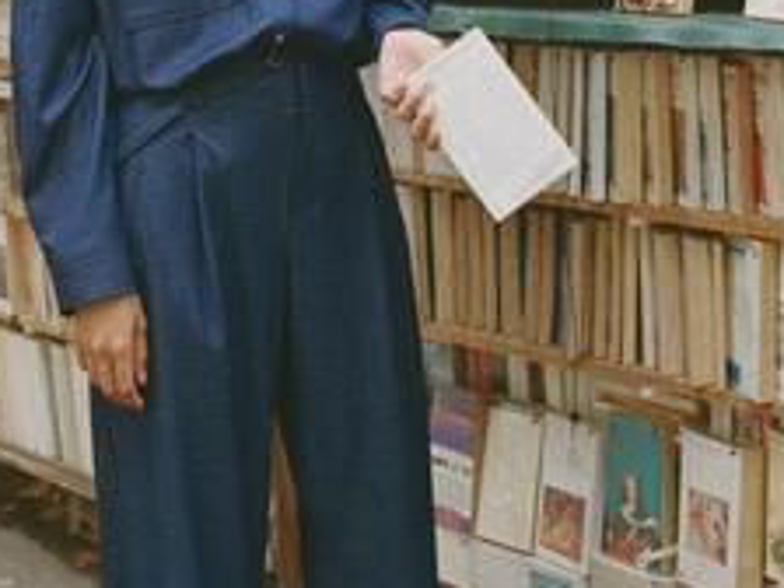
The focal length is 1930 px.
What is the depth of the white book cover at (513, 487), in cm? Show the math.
Edges: (517, 406), (505, 549)
Actual size ≈ 23.7 cm
Size in pixels = √((517 - 505)² + (549 - 406)²) = 144 px
Distance from the camera = focal length · actual size / size in pixels = 1930 · 23.7 / 144 = 317.6 cm
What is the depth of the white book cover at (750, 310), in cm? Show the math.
Edges: (750, 240), (750, 399)
Actual size ≈ 23.2 cm
Size in pixels = 399 - 240 = 159 px
Distance from the camera = focal length · actual size / size in pixels = 1930 · 23.2 / 159 = 281.6 cm
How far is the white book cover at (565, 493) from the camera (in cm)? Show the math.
Edges: (571, 417), (562, 564)
Actual size ≈ 23.9 cm
Size in pixels = √((571 - 562)² + (564 - 417)²) = 147 px
Distance from the camera = focal length · actual size / size in pixels = 1930 · 23.9 / 147 = 313.8 cm
